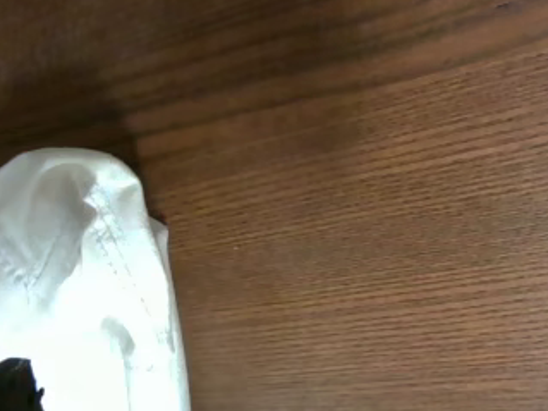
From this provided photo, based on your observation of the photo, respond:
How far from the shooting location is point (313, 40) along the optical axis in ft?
0.563

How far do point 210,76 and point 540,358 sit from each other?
5.52 inches

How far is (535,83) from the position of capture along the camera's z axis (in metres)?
0.152

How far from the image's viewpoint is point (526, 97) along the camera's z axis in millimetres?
154

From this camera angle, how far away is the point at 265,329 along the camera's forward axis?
207 millimetres

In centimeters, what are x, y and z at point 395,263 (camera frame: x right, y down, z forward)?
(4.0, 1.9, 18.2)

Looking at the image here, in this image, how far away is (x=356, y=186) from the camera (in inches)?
7.07

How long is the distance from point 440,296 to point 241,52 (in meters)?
0.103

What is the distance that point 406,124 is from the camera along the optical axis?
16.8 centimetres

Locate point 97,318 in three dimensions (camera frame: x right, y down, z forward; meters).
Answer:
(-0.063, 0.040, 0.202)

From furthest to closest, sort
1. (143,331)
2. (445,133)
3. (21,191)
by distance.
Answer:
(143,331) > (21,191) > (445,133)

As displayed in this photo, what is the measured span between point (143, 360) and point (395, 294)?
0.097m

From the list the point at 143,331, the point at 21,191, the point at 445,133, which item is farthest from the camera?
the point at 143,331

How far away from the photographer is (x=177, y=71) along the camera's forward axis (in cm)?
19.2

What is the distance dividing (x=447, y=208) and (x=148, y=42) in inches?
4.53

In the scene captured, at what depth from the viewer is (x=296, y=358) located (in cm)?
20.6

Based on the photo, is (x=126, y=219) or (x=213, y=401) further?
(x=213, y=401)

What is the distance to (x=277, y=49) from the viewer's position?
0.177 m

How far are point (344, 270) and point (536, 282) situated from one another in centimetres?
6.0

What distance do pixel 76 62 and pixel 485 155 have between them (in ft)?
0.482

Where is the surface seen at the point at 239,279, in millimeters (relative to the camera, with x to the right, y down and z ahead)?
(-12, 27, 205)

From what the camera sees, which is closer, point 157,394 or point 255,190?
point 255,190
